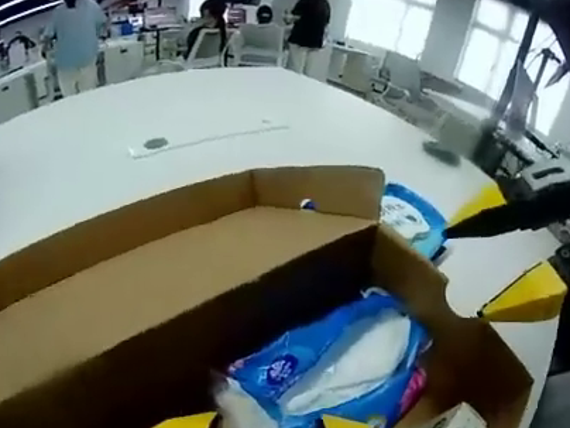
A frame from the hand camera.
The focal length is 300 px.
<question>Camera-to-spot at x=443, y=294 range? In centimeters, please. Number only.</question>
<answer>16.4</answer>
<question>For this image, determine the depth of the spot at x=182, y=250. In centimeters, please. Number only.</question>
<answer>20.4</answer>
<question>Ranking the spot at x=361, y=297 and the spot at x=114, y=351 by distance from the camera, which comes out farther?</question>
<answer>spot at x=361, y=297</answer>
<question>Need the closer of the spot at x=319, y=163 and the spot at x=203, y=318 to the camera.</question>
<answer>spot at x=203, y=318</answer>
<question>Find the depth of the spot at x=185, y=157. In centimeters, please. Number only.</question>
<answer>40.9</answer>
